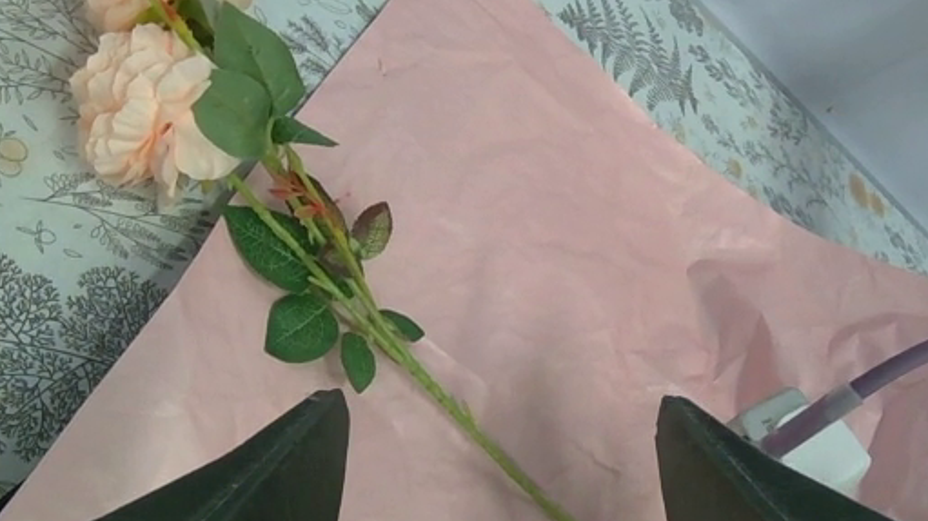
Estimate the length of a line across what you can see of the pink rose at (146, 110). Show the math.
True size ~ 6.3 cm
Edge pixels: (128, 34), (168, 198)
Size in pixels = sqrt((168 - 128)**2 + (198 - 34)**2) = 169 px
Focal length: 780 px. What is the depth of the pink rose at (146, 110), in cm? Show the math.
Depth = focal length * true size / size in pixels = 780 * 6.3 / 169 = 29.1 cm
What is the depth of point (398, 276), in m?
0.401
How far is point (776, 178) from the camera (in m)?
0.703
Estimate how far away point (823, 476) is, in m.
0.306
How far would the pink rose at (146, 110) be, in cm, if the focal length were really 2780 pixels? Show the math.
Depth = focal length * true size / size in pixels = 2780 * 6.3 / 169 = 103.6 cm
